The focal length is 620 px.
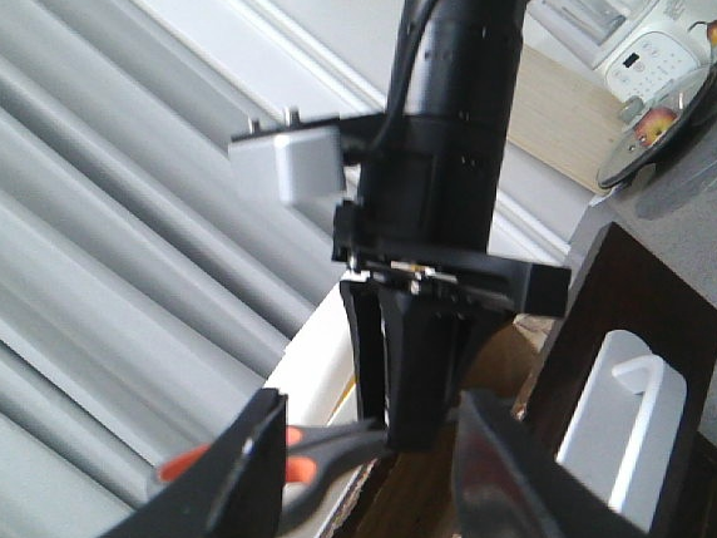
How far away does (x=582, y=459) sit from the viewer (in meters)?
0.240

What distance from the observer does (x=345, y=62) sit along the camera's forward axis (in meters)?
1.306

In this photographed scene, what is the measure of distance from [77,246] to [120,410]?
0.245 m

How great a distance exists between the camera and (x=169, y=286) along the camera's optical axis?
37.01 inches

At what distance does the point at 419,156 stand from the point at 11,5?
3.656 ft

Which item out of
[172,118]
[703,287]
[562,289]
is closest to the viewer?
[562,289]

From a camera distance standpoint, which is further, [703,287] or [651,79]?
[651,79]

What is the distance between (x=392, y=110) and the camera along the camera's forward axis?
0.842ft

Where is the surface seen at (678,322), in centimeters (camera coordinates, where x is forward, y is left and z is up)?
(30.1, -15.6, -2.6)

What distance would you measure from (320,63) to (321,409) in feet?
3.505

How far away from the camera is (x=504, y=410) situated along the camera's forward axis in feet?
0.315

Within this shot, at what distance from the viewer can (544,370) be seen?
26.0 cm

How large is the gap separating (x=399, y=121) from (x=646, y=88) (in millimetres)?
1022

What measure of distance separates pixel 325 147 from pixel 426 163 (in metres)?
0.046

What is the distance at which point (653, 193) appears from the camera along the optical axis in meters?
0.900

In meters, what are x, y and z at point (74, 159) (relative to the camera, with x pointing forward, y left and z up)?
(1.000, 0.453, 0.174)

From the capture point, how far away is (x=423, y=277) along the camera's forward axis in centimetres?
25.4

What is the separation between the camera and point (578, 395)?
0.854 ft

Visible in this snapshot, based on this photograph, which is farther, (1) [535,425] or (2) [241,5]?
(2) [241,5]

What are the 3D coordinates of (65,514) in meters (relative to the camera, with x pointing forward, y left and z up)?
(0.754, 0.347, -0.291)

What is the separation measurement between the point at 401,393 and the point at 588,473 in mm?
78

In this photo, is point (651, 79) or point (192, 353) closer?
point (192, 353)

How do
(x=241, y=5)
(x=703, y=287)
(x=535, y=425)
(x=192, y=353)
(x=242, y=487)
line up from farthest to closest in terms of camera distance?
1. (x=241, y=5)
2. (x=192, y=353)
3. (x=703, y=287)
4. (x=535, y=425)
5. (x=242, y=487)
